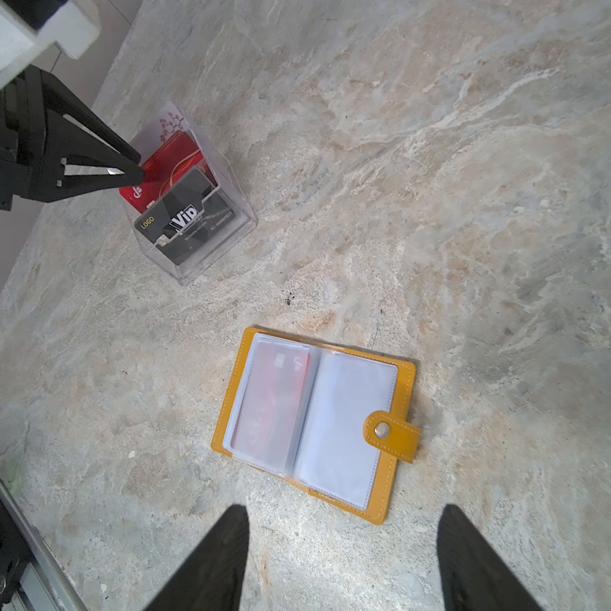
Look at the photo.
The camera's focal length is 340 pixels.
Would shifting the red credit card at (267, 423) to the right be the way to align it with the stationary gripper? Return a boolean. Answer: True
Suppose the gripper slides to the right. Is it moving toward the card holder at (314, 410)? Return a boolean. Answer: False
